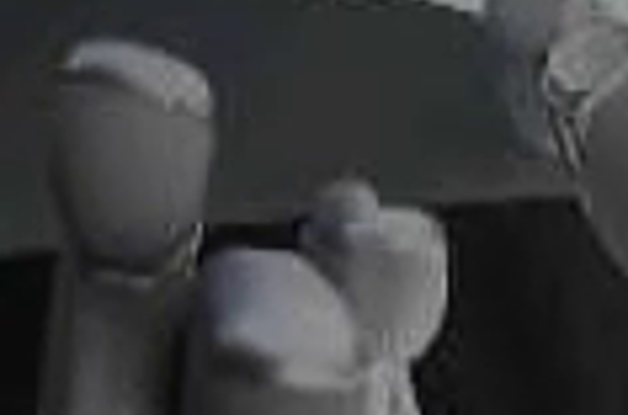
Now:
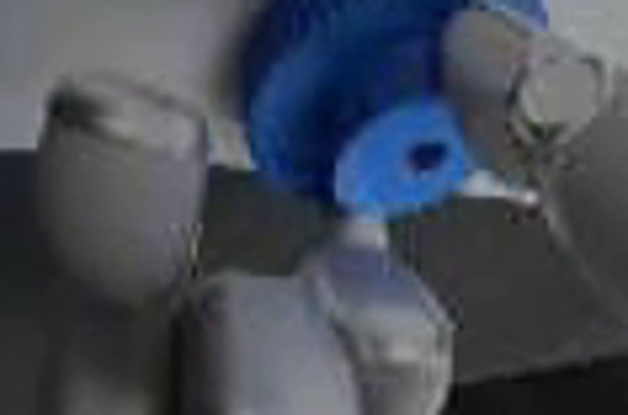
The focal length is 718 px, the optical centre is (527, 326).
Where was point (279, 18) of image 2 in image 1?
out of view
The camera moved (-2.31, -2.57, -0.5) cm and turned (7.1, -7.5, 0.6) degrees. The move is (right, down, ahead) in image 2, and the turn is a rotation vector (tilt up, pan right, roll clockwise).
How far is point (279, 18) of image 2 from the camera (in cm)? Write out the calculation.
In image 1: out of view, so can't triangulate
Depth ≈ 11.2 cm
